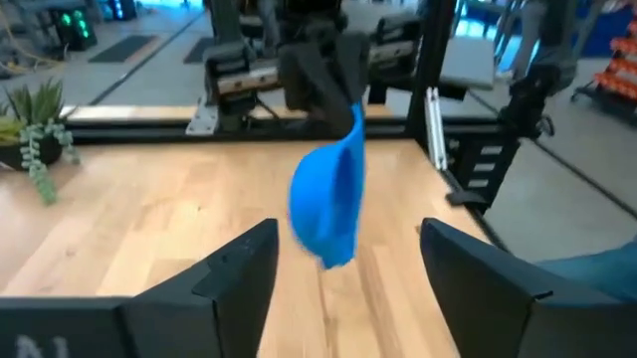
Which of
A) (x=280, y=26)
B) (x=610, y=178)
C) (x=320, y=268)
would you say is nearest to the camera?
(x=280, y=26)

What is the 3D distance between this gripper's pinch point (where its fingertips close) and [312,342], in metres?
0.23

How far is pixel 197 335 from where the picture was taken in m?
0.05

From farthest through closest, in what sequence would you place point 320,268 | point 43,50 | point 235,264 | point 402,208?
point 43,50 → point 402,208 → point 320,268 → point 235,264

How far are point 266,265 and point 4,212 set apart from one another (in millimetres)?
527

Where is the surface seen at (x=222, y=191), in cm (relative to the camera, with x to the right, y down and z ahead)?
(-14.8, 1.4, 48.4)

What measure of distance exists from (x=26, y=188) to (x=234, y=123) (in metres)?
0.33

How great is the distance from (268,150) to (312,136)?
90 millimetres

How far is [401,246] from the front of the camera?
0.41 m

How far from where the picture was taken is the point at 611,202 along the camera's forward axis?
188.8 cm

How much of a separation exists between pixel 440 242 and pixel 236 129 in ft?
1.86

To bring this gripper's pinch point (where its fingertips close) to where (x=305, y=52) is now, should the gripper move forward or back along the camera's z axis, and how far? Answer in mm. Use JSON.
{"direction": "forward", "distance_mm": 129}

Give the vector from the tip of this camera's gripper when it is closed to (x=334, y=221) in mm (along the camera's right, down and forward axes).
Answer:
(-5, -3, 20)

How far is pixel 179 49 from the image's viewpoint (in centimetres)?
422.6

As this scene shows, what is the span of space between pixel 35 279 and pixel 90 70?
397.6cm

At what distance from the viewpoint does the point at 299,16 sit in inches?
10.15

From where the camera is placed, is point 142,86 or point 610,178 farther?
point 142,86

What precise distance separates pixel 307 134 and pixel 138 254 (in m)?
0.35

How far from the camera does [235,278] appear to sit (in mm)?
68

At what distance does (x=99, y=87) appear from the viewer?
10.018ft

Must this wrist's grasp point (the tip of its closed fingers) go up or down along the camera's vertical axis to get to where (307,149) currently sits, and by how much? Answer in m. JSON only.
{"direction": "up", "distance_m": 0.079}

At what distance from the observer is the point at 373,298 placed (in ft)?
1.12

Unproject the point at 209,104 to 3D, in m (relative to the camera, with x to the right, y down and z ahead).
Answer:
(-0.236, -0.163, 0.680)

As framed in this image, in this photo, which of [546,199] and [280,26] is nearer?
[280,26]

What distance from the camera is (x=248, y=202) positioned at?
46.7 centimetres

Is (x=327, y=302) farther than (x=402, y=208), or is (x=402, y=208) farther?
(x=402, y=208)

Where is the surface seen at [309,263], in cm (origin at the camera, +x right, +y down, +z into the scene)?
(-1.4, 9.5, 38.0)
